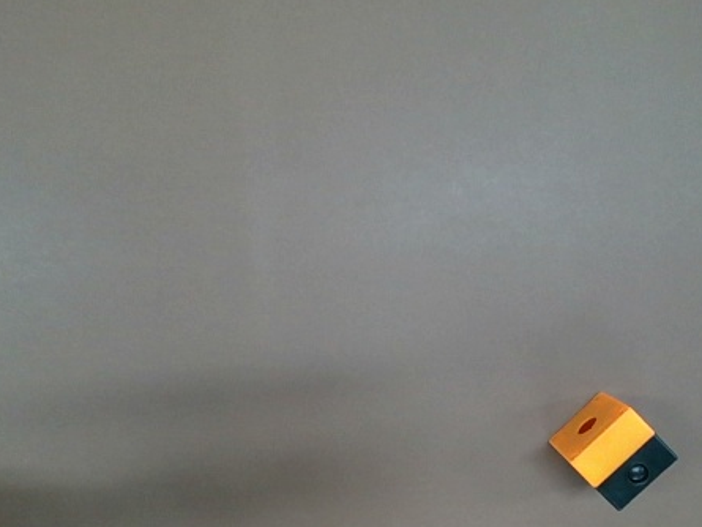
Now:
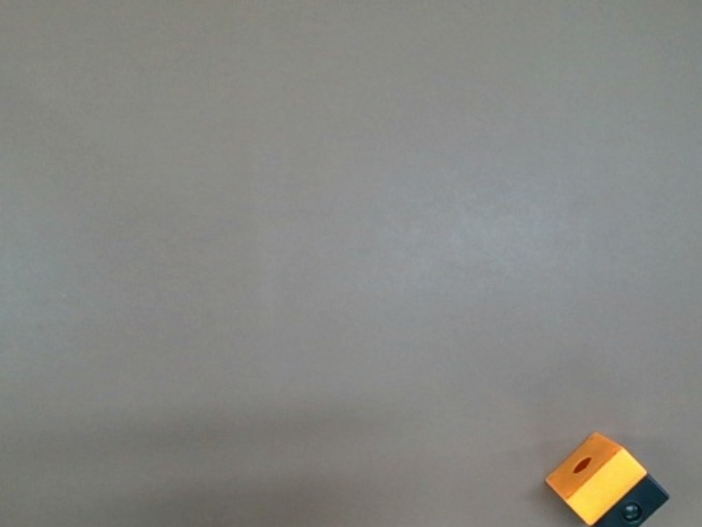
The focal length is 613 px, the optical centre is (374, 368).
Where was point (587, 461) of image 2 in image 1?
[592, 421]
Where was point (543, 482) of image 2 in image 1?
[546, 442]
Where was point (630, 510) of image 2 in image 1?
[636, 471]
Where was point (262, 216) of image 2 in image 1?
[252, 167]
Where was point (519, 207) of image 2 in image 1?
[524, 155]
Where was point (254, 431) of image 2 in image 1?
[248, 393]
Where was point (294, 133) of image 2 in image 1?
[284, 76]
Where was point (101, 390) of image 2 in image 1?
[89, 352]
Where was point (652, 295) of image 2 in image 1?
[663, 248]
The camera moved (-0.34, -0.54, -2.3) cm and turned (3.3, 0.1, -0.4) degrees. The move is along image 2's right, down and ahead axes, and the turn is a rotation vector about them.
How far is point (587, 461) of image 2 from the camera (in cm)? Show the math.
Match in image 1: (592, 421)
Lens distortion: small
Without the rotation = (592, 421) rotated by (-3.3, -0.1, 0.4) degrees = (592, 458)
Parallax in x = 592 - 587 = 5 px, too small to triangulate
Estimated depth ≈ 58.3 cm
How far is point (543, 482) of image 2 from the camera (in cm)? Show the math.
Match in image 1: (546, 442)
Lens distortion: small
Without the rotation = (546, 442) rotated by (-3.3, -0.1, 0.4) degrees = (546, 479)
Parallax in x = 546 - 543 = 3 px, too small to triangulate
Estimated depth ≈ 62.1 cm
